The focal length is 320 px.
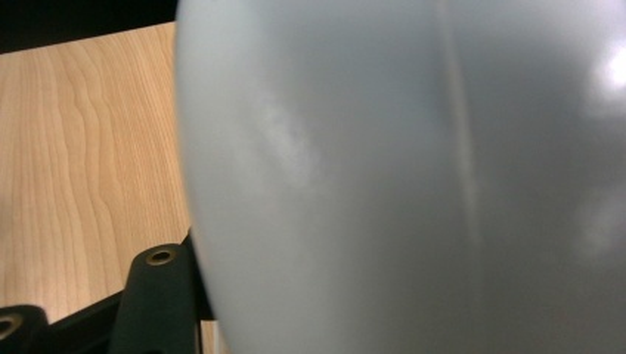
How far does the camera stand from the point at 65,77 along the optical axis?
367 mm

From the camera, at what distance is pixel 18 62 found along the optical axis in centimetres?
37.8

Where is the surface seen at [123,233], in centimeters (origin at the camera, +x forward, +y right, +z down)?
(25.8, -15.3, 4.6)

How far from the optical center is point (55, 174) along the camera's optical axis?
289 millimetres

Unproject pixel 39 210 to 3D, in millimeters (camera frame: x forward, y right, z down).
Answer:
(268, -230, 28)

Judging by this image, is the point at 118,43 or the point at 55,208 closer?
the point at 55,208

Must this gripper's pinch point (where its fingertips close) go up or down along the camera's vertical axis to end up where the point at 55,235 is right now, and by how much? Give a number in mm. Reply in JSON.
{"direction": "down", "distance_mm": 41}

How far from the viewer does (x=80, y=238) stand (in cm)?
25.5

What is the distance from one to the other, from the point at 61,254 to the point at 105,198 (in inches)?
2.10

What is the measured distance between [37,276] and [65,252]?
2.2 cm

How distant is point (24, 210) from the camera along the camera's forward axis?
0.877 feet

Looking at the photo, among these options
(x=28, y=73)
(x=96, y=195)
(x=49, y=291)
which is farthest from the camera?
(x=28, y=73)

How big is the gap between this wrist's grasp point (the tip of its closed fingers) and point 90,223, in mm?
245

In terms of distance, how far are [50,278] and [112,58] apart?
0.898ft

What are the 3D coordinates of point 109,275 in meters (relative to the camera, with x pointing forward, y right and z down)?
(0.239, -0.152, 0.074)

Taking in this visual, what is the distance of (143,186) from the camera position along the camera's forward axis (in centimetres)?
28.5

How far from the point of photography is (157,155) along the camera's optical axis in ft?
1.00

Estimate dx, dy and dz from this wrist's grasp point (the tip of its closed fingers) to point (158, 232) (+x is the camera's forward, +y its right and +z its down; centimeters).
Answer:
(14.8, -13.4, 3.9)

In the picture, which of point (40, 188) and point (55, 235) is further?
point (40, 188)

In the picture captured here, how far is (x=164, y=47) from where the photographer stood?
0.41 meters

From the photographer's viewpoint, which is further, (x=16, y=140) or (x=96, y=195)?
(x=16, y=140)

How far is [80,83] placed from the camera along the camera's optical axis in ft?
1.18

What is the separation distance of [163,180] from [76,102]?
156mm

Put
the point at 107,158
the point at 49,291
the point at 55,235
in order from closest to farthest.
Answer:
the point at 49,291, the point at 55,235, the point at 107,158

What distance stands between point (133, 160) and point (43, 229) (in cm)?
8.8

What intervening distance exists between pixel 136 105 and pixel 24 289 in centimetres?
19.6
